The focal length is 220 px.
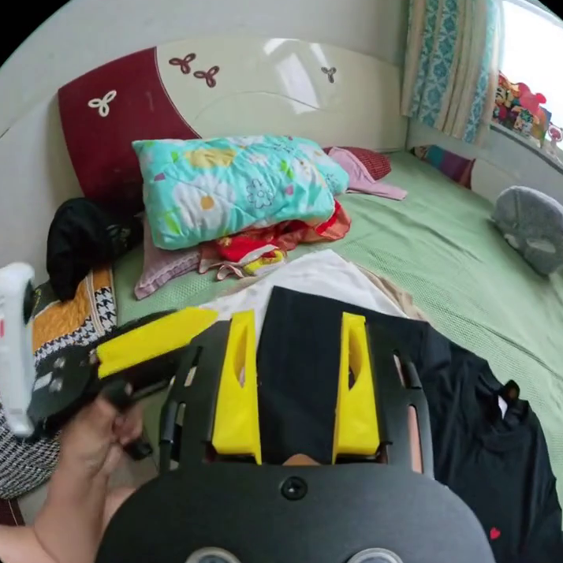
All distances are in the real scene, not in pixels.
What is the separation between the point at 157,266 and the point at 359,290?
0.46m

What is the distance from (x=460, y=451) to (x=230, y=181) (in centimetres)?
69.4

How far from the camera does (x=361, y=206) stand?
0.76 metres

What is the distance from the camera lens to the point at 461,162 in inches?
39.16

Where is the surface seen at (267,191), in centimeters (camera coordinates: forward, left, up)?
(50.0, 3.4, 21.0)

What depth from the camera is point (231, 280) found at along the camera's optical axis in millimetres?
530

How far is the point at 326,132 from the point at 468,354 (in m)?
1.08

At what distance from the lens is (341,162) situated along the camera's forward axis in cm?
85.2

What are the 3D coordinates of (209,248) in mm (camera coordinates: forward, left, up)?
(540, 179, 84)

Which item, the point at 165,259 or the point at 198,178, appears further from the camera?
the point at 165,259

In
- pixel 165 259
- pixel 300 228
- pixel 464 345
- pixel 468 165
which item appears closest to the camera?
pixel 464 345

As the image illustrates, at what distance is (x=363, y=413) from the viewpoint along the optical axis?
59 millimetres

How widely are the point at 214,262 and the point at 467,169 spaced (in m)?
1.51

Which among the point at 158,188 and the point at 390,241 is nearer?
the point at 158,188

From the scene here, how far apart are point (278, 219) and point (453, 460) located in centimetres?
62.0

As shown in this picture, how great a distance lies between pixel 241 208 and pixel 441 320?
0.51 m

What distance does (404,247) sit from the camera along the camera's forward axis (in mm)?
599

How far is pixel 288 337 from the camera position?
0.898 ft

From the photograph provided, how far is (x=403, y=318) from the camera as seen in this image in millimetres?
304

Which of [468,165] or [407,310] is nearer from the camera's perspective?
[407,310]

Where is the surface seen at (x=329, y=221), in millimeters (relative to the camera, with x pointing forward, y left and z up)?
(667, -143, 187)

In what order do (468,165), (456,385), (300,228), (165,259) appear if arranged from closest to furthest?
(456,385) → (165,259) → (300,228) → (468,165)

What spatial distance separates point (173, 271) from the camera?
52.3 cm
